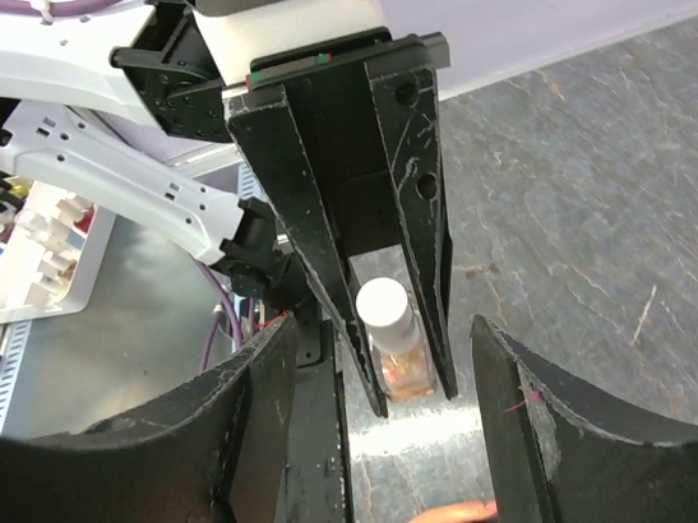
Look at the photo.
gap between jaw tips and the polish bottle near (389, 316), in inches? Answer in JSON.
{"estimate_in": 0.2}
